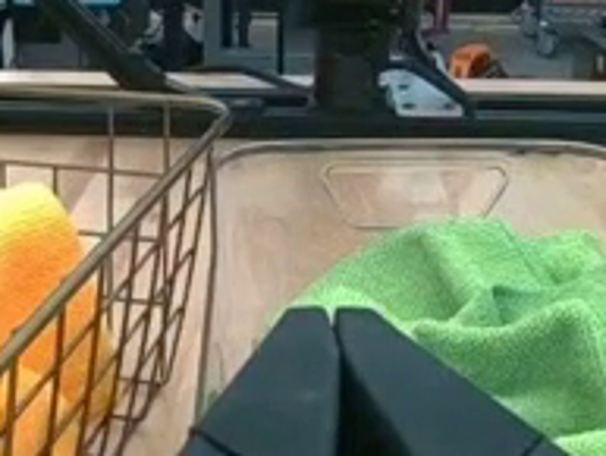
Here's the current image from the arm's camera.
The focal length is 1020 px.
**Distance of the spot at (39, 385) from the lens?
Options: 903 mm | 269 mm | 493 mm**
269 mm

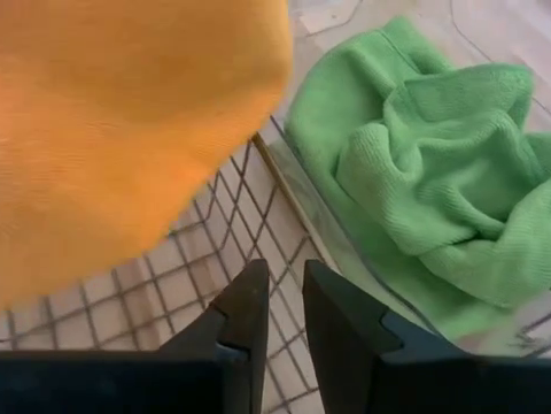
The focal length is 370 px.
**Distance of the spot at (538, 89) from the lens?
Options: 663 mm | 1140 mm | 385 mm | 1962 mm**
385 mm

